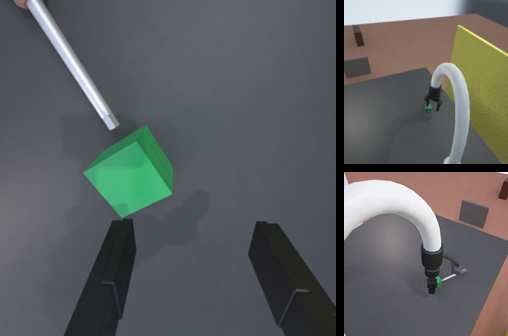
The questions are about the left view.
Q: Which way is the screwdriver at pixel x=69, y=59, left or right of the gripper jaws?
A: Left
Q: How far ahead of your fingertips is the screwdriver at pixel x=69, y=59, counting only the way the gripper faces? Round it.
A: 5 centimeters
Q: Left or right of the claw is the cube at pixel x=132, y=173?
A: Left
